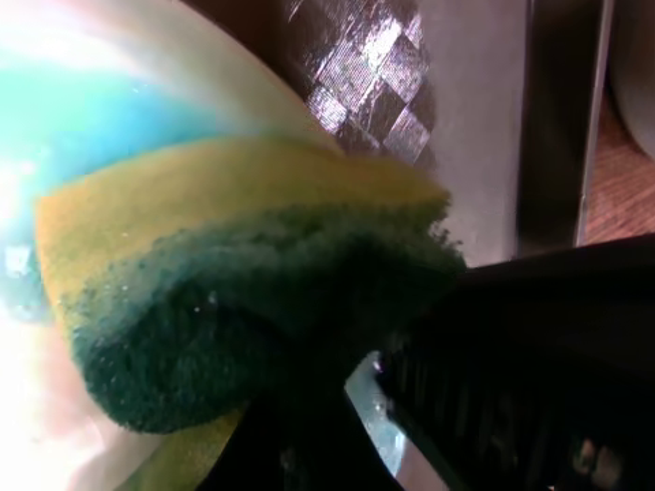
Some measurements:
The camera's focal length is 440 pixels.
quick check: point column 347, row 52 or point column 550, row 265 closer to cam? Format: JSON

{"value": "point column 550, row 265"}

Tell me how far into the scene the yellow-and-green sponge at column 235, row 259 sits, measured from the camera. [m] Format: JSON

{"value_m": 0.082}

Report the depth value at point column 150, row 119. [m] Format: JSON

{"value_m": 0.081}

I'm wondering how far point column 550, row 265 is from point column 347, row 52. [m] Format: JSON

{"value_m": 0.063}

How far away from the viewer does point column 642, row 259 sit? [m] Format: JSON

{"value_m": 0.071}

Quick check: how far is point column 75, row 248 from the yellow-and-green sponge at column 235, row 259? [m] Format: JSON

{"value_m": 0.028}

